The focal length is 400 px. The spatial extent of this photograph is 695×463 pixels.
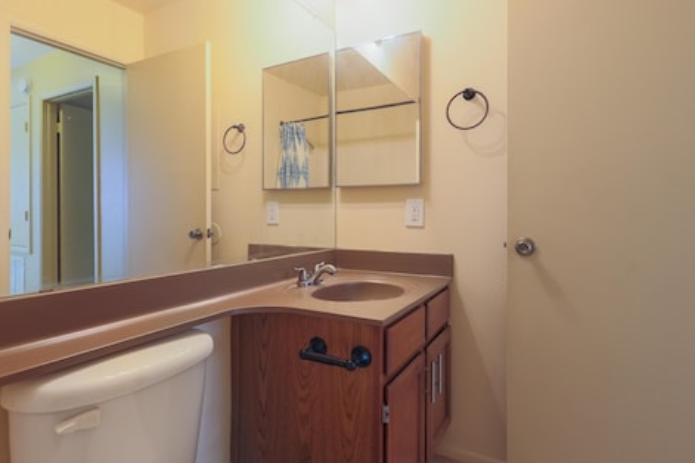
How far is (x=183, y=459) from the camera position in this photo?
2.95ft

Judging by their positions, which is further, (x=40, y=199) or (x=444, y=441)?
(x=444, y=441)

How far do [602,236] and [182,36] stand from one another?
5.42ft

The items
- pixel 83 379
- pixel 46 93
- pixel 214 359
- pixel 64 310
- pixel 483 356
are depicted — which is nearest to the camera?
pixel 83 379

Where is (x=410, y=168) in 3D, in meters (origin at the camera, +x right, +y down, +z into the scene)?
(0.27, -0.28, 1.84)

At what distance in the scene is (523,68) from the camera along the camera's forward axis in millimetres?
1517

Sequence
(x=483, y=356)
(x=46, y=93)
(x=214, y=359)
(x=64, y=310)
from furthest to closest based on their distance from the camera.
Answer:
1. (x=483, y=356)
2. (x=214, y=359)
3. (x=46, y=93)
4. (x=64, y=310)

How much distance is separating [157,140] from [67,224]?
0.50 m

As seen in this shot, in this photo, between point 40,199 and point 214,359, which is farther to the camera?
point 214,359

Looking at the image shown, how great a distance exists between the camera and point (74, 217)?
3.49ft

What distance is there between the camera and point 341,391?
1118 mm

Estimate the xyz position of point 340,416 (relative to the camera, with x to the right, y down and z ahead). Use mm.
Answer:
(-28, 522, 1123)

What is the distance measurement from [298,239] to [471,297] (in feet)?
2.66

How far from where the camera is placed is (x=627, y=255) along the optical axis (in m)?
1.41

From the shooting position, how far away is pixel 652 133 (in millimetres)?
1377

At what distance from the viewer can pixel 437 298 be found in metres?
1.58

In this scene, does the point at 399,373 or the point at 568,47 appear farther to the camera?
the point at 568,47

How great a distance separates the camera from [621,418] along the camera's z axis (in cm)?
143

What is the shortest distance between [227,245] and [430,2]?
139 centimetres

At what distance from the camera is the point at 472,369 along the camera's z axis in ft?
5.77

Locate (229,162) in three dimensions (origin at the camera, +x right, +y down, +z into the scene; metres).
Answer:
(-0.54, -0.31, 1.74)

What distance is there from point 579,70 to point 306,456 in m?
1.54

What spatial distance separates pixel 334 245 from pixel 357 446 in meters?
1.07
